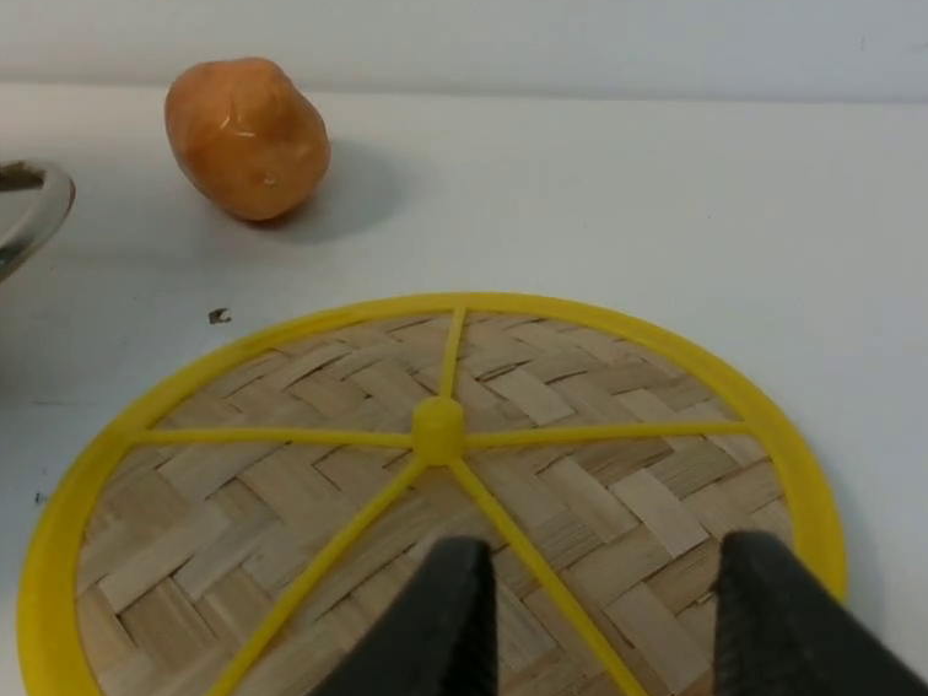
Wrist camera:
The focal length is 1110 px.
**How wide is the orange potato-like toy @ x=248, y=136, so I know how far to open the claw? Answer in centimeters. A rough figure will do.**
7 centimeters

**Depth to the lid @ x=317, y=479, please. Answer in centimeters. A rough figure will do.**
31 centimeters

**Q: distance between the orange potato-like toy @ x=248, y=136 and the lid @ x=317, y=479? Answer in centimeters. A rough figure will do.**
17 centimeters

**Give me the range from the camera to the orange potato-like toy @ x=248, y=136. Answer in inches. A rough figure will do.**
17 inches

